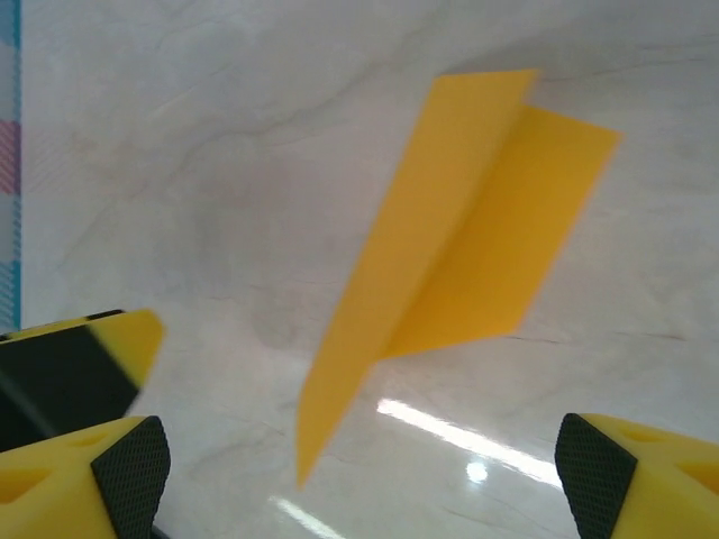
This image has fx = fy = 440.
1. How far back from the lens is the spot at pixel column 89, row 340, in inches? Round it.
roughly 7 inches
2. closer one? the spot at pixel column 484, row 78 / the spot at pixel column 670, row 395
the spot at pixel column 670, row 395
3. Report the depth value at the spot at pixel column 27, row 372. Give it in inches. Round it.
roughly 6 inches
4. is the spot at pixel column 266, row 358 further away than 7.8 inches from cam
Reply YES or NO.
YES
